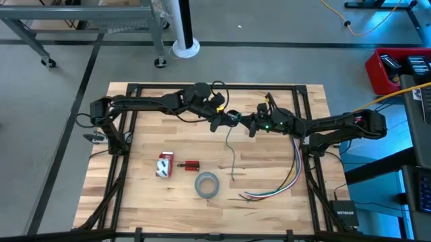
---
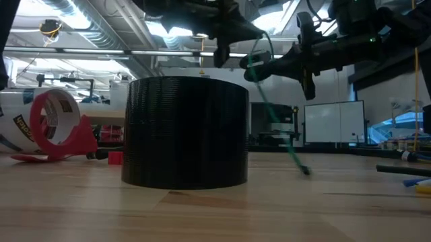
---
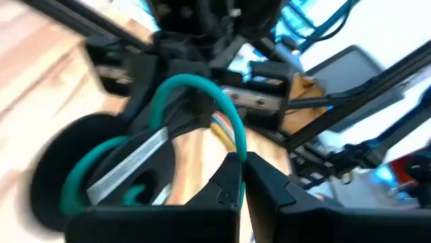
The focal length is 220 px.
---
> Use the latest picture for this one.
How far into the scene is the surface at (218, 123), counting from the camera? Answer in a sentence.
From where the picture was taken, the surface at (218, 123) is about 52.1 centimetres away.
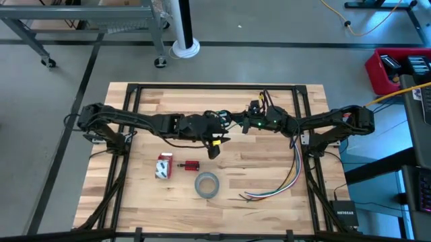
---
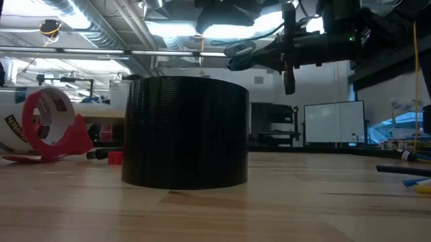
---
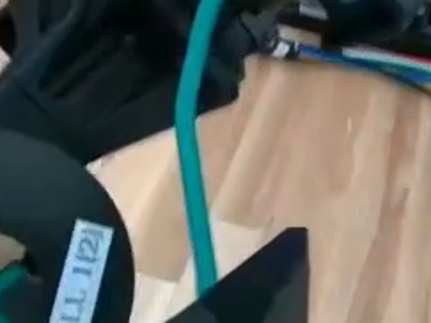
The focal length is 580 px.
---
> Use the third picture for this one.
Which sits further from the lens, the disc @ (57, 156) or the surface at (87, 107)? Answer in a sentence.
Of the surface at (87, 107) and the disc @ (57, 156), the more remote from the camera is the surface at (87, 107).
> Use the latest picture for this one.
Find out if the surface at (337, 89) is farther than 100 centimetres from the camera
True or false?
False
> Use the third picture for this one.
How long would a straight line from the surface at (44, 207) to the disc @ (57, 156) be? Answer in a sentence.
The 3D distance between the surface at (44, 207) and the disc @ (57, 156) comes to 2.2 centimetres.
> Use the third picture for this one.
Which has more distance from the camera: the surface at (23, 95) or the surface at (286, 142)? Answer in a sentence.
Ranking the surface at (286, 142) and the surface at (23, 95) by depth, the farther comes out as the surface at (286, 142).
